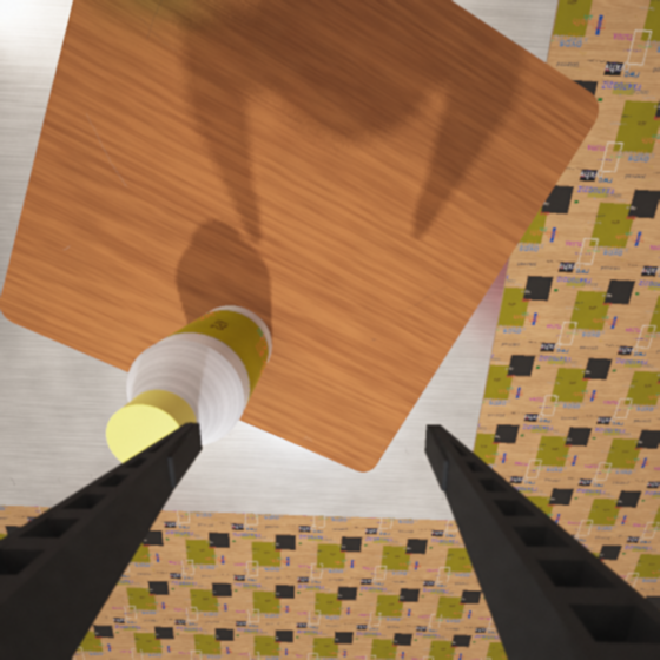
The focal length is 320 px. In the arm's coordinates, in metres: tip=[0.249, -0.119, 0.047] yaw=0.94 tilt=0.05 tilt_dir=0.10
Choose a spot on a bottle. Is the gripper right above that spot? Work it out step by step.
Bottle: pixel (192, 381)
Where the gripper would land: (320, 336)
Error right in the picture ~ -0.054 m
Error up in the picture ~ 0.010 m, ignoring height (the point only appears below the landing spot because of the viewpoint)
Picture right, in the arm's axes = (cos(yaw), sin(yaw)) = (cos(0.94), sin(0.94)) = (0.590, 0.808)
Picture up, in the arm's axes = (-sin(yaw), cos(yaw)) = (-0.808, 0.590)
Move = error right * picture right + error up * picture up = -0.054 * (0.590, 0.808) + 0.010 * (-0.808, 0.590) = (-0.040, -0.038) m
New position = tip + move = (0.249, -0.119) + (-0.040, -0.038) = (0.209, -0.157) m
Distance to move = sqrt((-0.040)**2 + (-0.038)**2) = 0.055 m
Lined up (within 0.02 m)? 0.055 >= 0.02, so no
